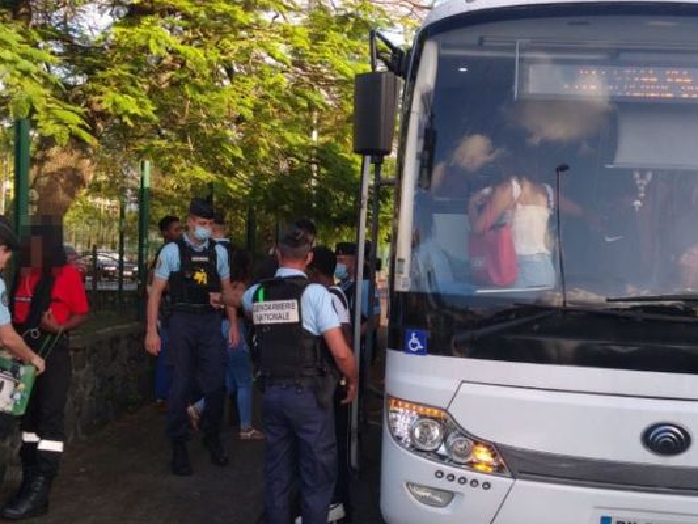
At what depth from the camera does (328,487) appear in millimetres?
4420

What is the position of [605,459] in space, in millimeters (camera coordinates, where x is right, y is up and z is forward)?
(1085, -833, 3512)

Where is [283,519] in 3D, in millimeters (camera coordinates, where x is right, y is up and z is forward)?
(-348, -1368, 4444)

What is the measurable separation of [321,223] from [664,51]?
8.73 metres

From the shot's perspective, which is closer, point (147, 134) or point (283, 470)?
point (283, 470)

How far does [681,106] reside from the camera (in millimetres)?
3864

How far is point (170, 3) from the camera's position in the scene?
903 cm

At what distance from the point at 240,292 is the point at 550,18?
3555 mm

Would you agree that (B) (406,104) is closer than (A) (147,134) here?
Yes

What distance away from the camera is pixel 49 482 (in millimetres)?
5262

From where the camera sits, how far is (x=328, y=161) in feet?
37.8

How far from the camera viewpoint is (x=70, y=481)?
19.9ft

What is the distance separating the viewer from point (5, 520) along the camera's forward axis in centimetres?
513

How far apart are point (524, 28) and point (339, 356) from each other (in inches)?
73.4

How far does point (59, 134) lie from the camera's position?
300 inches

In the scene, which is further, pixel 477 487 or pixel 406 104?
pixel 406 104

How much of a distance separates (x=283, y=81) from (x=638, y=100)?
6692 millimetres

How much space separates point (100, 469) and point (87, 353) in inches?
51.6

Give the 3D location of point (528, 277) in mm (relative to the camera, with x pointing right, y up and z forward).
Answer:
(809, -68, 3753)

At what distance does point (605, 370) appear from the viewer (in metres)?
3.55

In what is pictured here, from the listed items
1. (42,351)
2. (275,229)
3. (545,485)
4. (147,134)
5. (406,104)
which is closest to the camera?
(545,485)

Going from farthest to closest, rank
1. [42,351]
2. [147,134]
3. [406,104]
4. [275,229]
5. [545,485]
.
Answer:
[275,229] > [147,134] > [42,351] > [406,104] > [545,485]

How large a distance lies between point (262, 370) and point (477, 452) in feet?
4.18
